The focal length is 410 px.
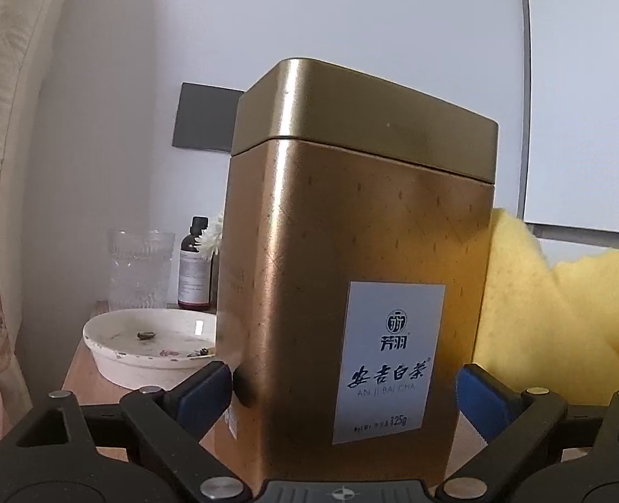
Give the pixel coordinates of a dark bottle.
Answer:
(196, 263)

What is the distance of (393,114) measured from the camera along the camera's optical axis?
122 millimetres

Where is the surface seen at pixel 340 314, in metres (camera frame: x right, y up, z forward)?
(0.009, -0.019, 0.123)

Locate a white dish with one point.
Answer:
[149,346]

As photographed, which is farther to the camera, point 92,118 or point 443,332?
point 92,118

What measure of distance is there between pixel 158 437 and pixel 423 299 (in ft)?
0.302

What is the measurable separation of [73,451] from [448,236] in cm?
12.4

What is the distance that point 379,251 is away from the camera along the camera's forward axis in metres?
0.125

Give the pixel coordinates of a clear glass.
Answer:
(138,269)

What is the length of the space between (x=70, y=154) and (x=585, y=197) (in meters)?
1.141

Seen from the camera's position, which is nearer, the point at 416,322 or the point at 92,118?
the point at 416,322

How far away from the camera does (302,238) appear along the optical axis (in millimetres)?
117

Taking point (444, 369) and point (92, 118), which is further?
point (92, 118)

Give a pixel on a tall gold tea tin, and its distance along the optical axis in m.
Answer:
(347, 258), 0.122 m

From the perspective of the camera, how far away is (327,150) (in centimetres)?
11.6

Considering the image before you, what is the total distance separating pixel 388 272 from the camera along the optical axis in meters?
0.126

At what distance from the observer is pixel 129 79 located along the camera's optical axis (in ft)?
2.458

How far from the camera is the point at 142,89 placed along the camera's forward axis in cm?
75.7

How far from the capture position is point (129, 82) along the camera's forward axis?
74.9 cm

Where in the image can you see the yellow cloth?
[585,319]

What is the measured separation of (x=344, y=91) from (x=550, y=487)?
112 mm

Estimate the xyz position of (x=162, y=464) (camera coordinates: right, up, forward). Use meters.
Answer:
(-0.029, -0.040, 0.068)
